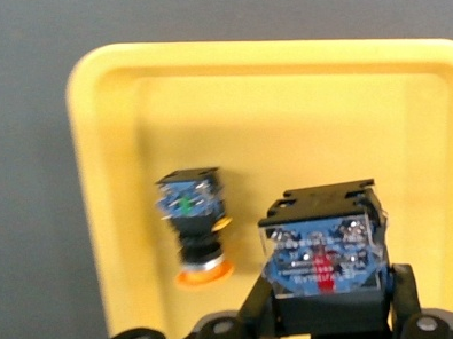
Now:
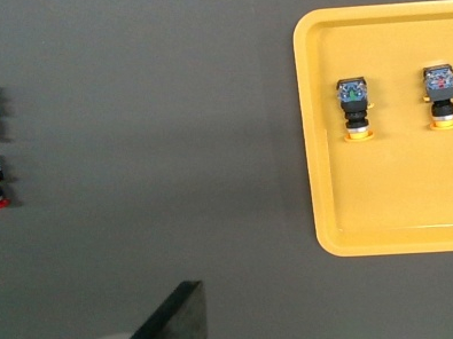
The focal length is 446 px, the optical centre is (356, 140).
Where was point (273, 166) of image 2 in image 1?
[65, 308]
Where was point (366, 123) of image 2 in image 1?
[217, 252]
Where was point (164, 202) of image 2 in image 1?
out of view
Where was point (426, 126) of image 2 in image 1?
hidden
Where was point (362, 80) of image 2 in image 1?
[211, 177]
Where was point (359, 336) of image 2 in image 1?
out of view
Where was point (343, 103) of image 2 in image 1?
[170, 218]
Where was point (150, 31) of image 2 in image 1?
out of view
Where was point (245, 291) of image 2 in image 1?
out of view
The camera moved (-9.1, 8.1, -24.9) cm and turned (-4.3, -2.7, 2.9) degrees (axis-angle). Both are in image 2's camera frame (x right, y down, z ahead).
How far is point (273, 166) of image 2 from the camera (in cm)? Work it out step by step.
Same point in image 1: (65, 308)
Lens distortion: small
With the camera's turn undone = (65, 308) rotated by (4.3, 2.7, -2.9) degrees = (108, 280)
Parallax in x = 108 - 273 = -165 px
Pixels from centre = 108 - 356 = -248 px
Depth = (focal length × move right - pixels from centre × move ahead) / parallax = (446 × (-9.1) - (-248) × (-24.9)) / (-165) = (-4058.6 - 6175.2) / (-165) = -10233.8 / (-165) = 62.0 cm
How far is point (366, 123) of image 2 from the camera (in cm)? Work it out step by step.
Same point in image 1: (217, 252)
Lens distortion: small
With the camera's turn undone = (217, 252) rotated by (4.3, 2.7, -2.9) degrees = (247, 222)
Parallax in x = 247 - 366 = -119 px
Pixels from centre = 247 - 356 = -109 px
Depth = (focal length × move right - pixels from centre × move ahead) / parallax = (446 × (-9.1) - (-109) × (-24.9)) / (-119) = (-4058.6 - 2714.1) / (-119) = -6772.7 / (-119) = 56.9 cm
